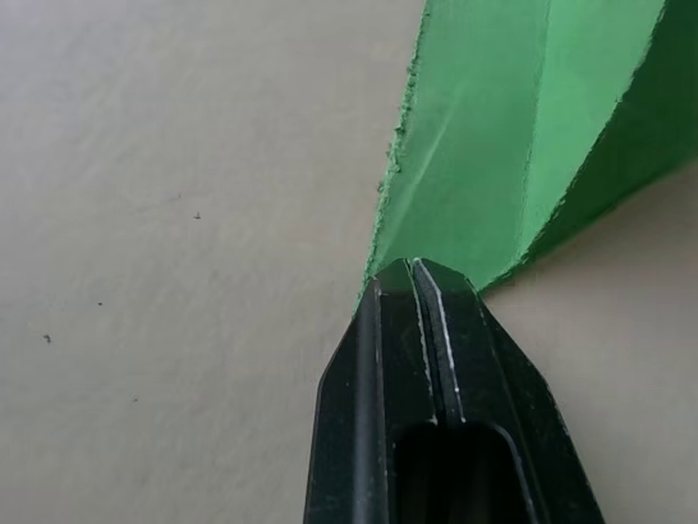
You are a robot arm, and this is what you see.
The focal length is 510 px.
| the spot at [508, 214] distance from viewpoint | 10.7 cm |
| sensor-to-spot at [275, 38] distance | 12.3 cm |
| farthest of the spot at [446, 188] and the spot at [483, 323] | the spot at [446, 188] |
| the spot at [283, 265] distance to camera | 10.5 cm |
